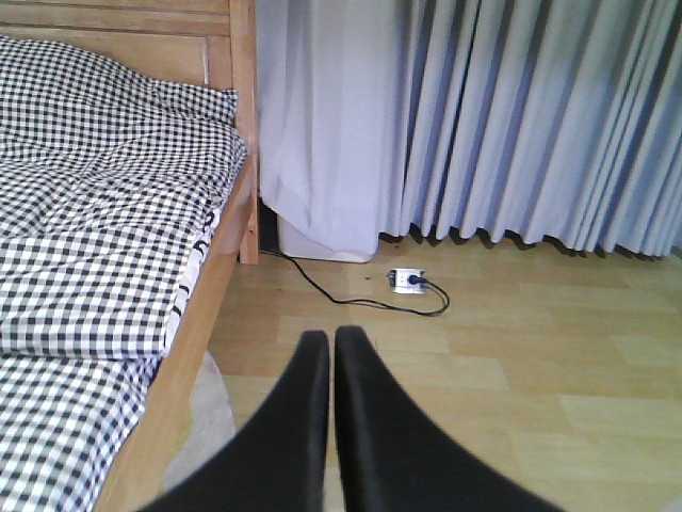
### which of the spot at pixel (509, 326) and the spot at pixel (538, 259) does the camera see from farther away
the spot at pixel (538, 259)

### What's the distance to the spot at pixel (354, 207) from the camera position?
~1.7 meters

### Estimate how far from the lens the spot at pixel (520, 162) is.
~1.8 meters

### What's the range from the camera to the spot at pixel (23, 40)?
~1.4 meters

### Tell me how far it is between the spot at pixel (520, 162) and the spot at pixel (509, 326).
~0.6 meters

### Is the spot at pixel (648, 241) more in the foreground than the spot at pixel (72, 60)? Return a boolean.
false

